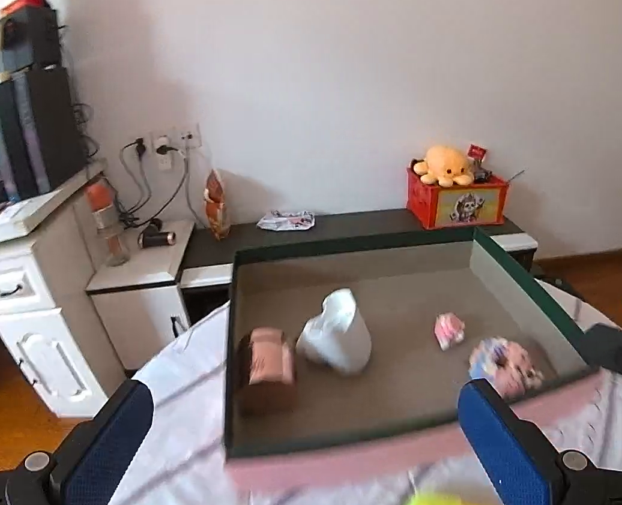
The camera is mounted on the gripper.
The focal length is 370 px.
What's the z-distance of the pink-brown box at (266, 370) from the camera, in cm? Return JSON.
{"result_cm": 24.8}

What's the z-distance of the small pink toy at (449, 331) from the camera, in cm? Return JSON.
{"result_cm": 30.8}

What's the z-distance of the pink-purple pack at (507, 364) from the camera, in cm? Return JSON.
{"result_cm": 25.9}

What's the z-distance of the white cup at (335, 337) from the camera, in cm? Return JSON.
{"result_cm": 26.9}

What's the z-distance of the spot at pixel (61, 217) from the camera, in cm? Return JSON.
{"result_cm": 85.7}

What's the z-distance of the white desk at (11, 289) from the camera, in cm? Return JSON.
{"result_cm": 74.5}

